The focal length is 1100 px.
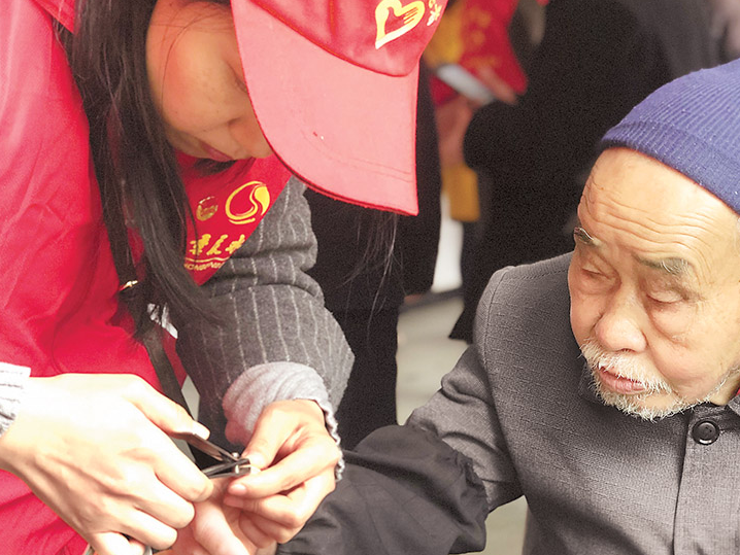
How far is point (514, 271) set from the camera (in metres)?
1.43

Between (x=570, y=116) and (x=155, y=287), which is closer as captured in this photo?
(x=155, y=287)

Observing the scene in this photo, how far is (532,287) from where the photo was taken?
1.39 meters

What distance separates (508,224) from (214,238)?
4.18 ft

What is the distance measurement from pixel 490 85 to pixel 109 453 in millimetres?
2309

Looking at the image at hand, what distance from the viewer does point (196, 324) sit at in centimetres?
126

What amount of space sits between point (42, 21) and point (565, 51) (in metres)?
1.36

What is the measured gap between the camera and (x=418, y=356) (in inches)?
190

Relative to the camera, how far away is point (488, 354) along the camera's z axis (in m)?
1.38

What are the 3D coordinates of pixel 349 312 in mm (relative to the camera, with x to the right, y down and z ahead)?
(-38, 66, 2054)

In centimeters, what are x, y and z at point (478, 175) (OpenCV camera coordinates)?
(32, -30, 320)

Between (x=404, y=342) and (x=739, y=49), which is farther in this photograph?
(x=404, y=342)

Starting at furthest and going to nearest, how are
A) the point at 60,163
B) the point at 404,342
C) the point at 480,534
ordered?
the point at 404,342 → the point at 480,534 → the point at 60,163

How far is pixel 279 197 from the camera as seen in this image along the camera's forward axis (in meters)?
1.34

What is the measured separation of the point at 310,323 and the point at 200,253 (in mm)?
164

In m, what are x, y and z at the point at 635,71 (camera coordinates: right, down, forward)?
(0.51, -0.40, 2.12)

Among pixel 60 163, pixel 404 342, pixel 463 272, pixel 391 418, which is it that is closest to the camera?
pixel 60 163

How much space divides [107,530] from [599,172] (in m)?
0.63

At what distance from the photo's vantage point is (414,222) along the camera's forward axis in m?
2.16

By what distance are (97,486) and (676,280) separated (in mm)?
612

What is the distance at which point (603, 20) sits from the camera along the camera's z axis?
212 centimetres

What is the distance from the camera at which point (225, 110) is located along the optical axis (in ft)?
3.35

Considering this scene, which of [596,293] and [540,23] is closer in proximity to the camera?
[596,293]
